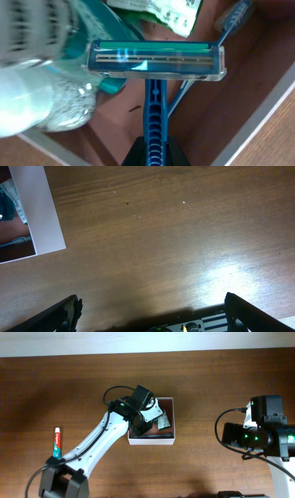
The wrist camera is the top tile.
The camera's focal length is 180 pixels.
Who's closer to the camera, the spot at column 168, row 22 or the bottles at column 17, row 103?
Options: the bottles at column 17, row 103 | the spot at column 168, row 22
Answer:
the bottles at column 17, row 103
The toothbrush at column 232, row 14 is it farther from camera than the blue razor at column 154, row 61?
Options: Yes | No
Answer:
Yes
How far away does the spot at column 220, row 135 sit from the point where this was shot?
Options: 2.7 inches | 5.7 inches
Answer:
5.7 inches
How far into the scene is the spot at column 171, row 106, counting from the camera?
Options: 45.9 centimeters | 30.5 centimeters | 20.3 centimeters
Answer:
20.3 centimeters
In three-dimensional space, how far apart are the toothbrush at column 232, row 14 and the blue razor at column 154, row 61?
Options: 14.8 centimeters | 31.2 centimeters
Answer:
14.8 centimeters
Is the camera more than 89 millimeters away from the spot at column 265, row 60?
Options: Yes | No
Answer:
Yes
